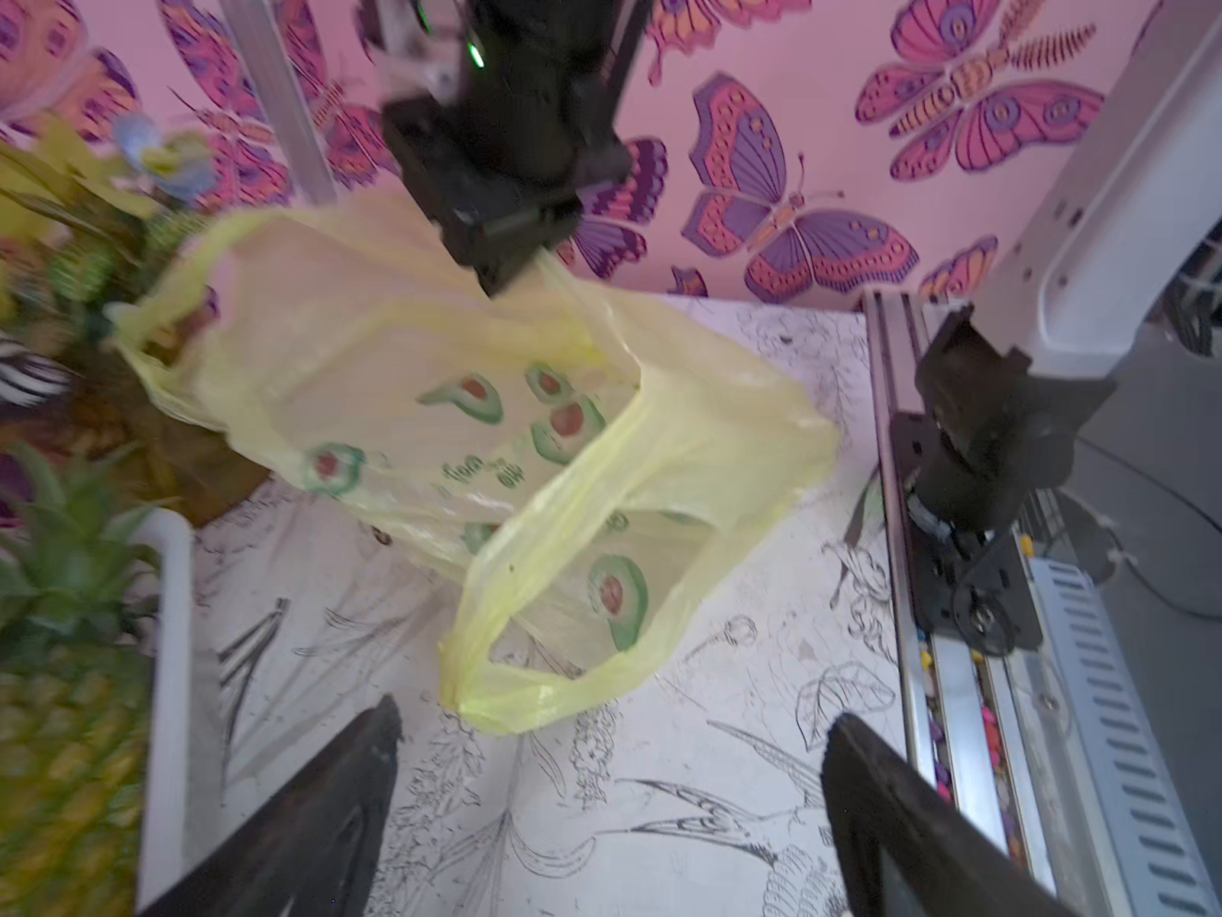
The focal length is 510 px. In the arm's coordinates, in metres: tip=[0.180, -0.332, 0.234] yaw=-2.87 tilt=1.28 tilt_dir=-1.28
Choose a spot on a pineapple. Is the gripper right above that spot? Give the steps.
Pineapple: pixel (21, 781)
Going straight down, the gripper lands at: (644, 915)
Gap right in the image ≈ -0.243 m
Gap up in the image ≈ 0.028 m
Image right, in the arm's axes = (cos(yaw), sin(yaw)) = (cos(-2.87), sin(-2.87)) = (-0.963, -0.268)
Image up, in the arm's axes = (-sin(yaw), cos(yaw)) = (0.268, -0.963)
Move = gap right × image right + gap up × image up = -0.243 × (-0.963, -0.268) + 0.028 × (0.268, -0.963) = (0.242, 0.038) m
Goal = tip + move = (0.180, -0.332) + (0.242, 0.038) = (0.422, -0.294) m
Distance to move = √(0.242² + 0.038²) = 0.245 m
Lined up (within 0.02 m)? 0.245 ≥ 0.02, so no
